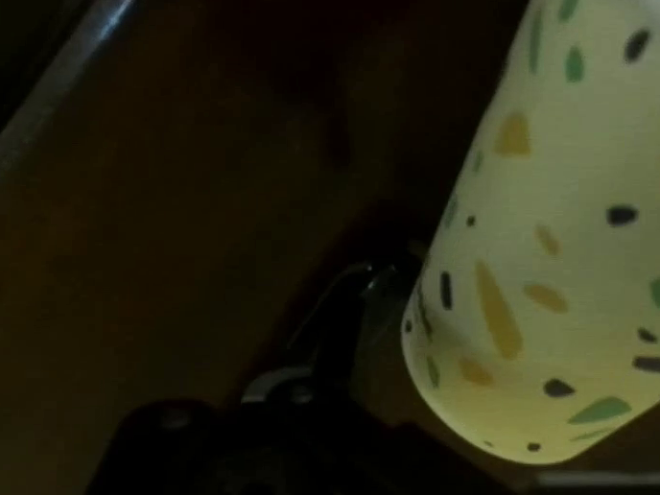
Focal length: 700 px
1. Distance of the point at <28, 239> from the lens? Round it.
8 in
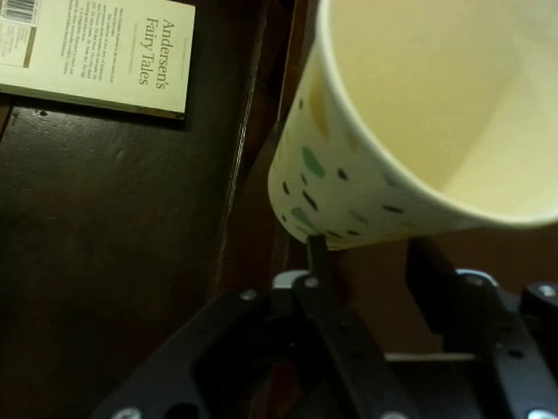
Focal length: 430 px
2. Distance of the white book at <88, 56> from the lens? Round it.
18 in
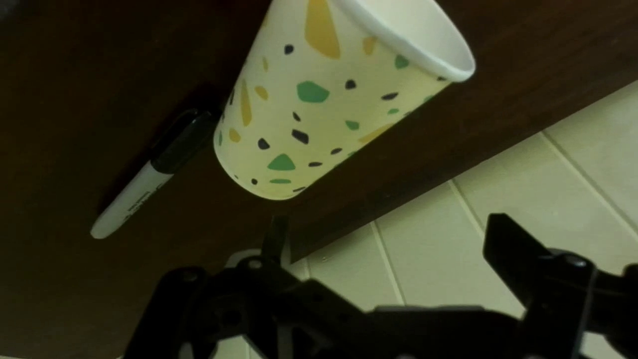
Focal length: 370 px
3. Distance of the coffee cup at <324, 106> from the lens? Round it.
5 in
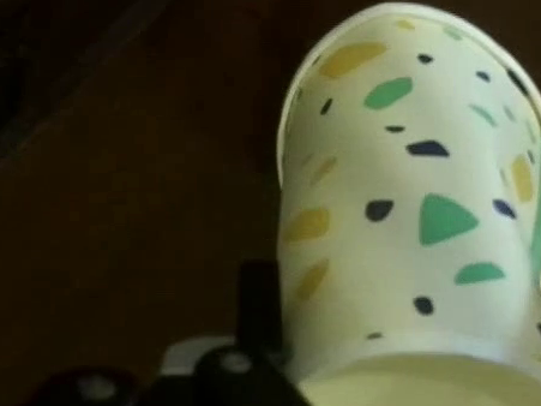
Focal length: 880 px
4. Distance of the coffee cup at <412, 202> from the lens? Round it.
7 in
